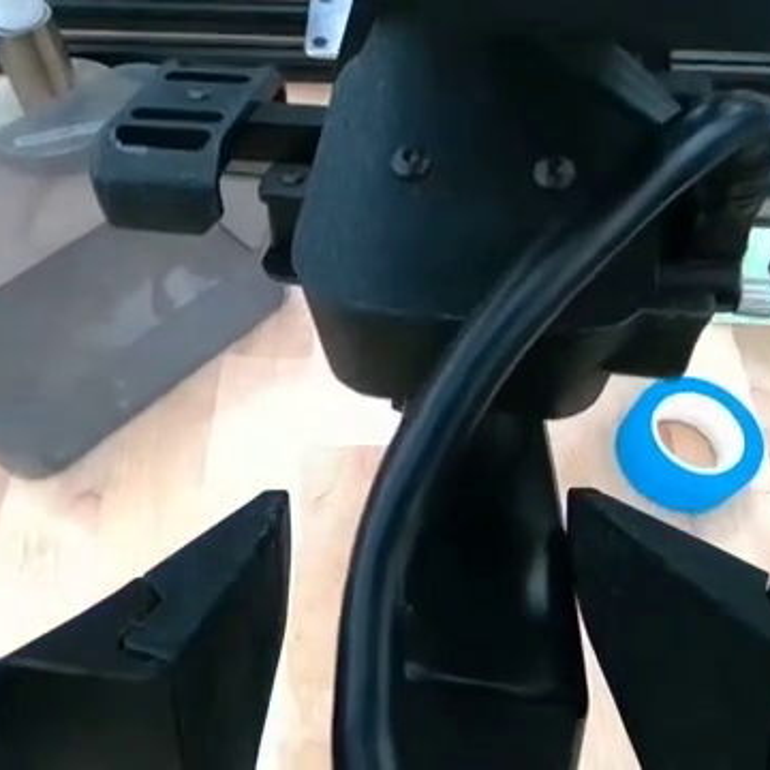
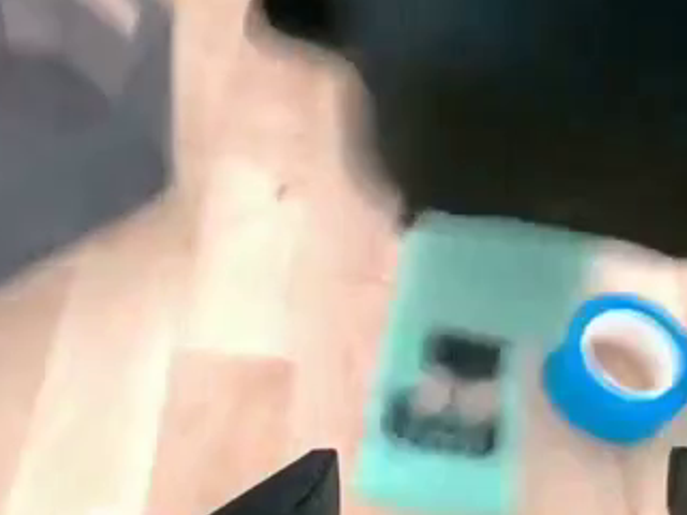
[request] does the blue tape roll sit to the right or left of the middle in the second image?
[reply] right
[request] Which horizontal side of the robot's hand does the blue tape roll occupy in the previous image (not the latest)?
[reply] right
